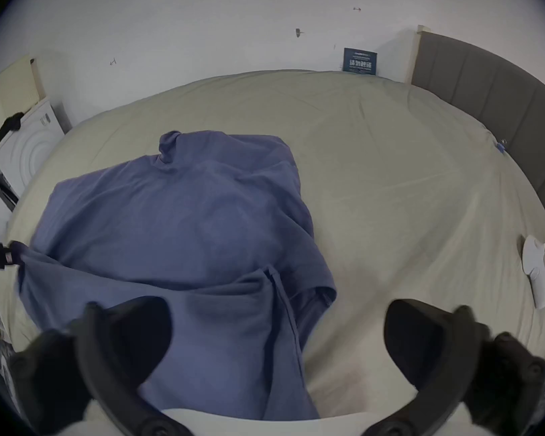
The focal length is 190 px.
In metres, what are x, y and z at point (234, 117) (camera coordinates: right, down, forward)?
(-0.080, -0.206, 0.354)

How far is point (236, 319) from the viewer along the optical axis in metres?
0.138

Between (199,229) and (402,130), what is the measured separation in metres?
0.403

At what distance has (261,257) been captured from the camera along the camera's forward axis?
0.174 m

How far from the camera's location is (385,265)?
0.163 m

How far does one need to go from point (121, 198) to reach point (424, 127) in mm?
596

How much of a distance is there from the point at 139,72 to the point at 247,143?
3.296ft

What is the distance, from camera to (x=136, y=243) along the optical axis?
0.190 metres

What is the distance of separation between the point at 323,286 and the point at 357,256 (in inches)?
2.08

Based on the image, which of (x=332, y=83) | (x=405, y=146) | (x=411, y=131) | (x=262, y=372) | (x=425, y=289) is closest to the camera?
(x=262, y=372)

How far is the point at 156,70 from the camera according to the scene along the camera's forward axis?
2.120 feet

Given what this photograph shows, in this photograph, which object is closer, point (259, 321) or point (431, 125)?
point (259, 321)

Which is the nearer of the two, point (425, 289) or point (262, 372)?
point (262, 372)

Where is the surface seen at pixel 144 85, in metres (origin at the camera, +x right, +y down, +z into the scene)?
(-0.694, -0.685, 0.696)

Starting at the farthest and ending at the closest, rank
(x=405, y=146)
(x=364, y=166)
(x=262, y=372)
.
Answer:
(x=405, y=146), (x=364, y=166), (x=262, y=372)

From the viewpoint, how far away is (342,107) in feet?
1.186

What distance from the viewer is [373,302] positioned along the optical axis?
0.478ft

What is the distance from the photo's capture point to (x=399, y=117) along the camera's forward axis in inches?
13.01

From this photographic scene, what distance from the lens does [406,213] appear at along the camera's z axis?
193mm

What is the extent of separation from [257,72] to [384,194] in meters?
0.740

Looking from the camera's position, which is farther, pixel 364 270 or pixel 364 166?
pixel 364 166

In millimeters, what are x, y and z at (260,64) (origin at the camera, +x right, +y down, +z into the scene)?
(-64, -704, 692)

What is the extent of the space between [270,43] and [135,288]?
0.966 metres
